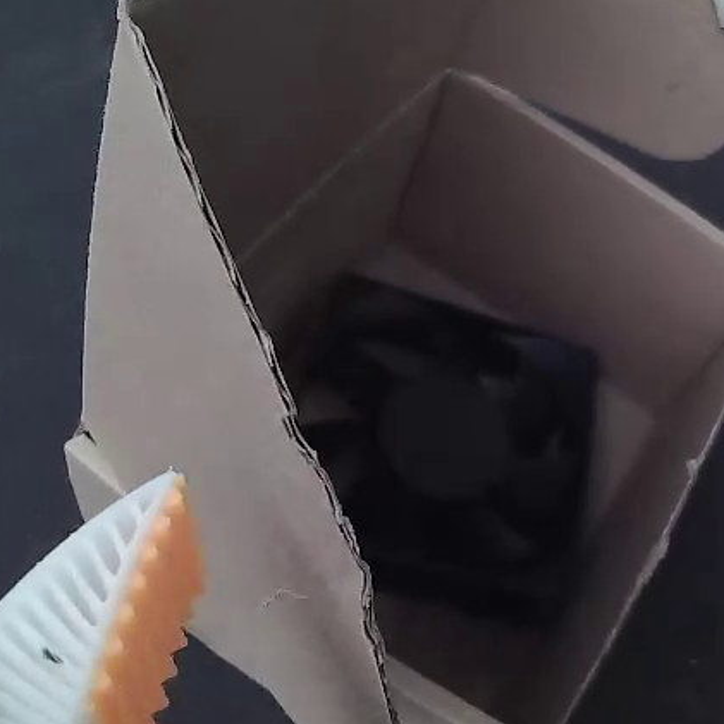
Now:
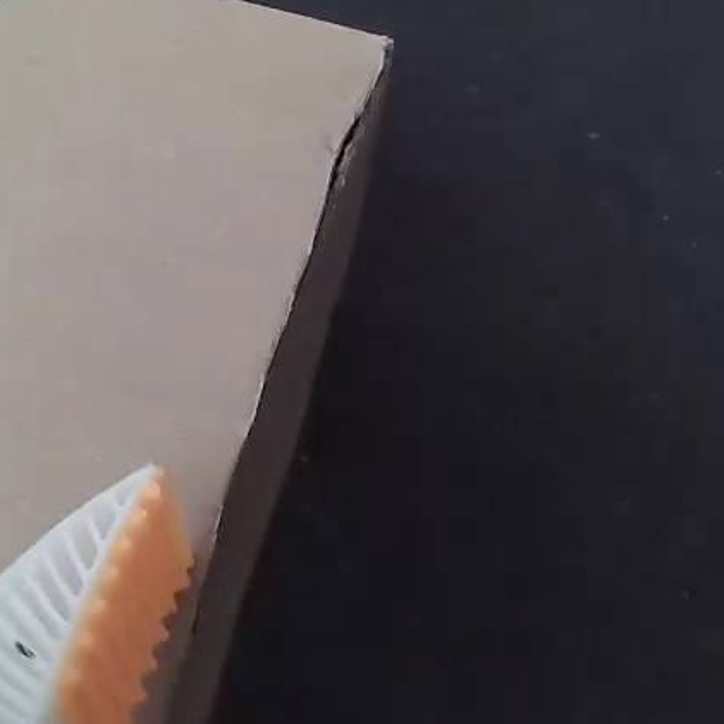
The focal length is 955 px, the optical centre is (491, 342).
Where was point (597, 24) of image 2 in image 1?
out of view
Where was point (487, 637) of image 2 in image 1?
out of view
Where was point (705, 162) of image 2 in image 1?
out of view
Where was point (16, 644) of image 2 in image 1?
on the gripper
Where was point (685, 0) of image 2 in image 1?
out of view
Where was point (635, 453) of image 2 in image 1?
out of view
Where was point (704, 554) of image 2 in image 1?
out of view
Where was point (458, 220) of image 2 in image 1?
out of view
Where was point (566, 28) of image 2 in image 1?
out of view
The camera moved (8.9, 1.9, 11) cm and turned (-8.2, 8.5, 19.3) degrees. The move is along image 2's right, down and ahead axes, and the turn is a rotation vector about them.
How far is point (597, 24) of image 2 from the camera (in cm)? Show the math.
Same point in image 1: out of view, so can't triangulate
Estimated depth ≈ 31.8 cm
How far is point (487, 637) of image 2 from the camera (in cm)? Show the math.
Same point in image 1: out of view, so can't triangulate
Estimated depth ≈ 20.0 cm
